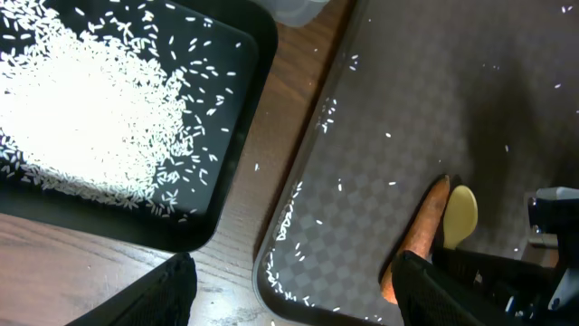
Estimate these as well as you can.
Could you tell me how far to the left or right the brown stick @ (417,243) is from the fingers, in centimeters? right: 11.6 cm
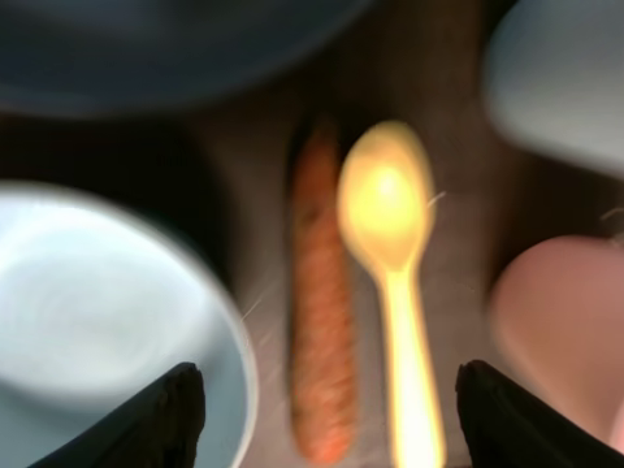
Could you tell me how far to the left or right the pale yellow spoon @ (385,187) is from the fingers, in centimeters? right: 2.2 cm
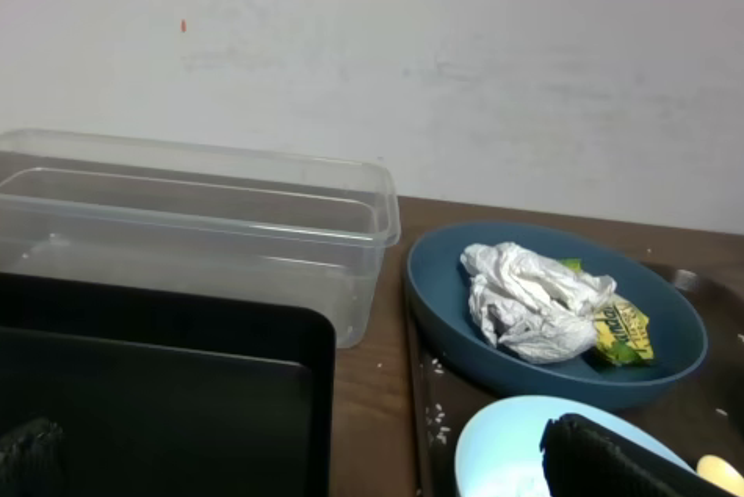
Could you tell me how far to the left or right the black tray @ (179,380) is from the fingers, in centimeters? left: 7.8 cm
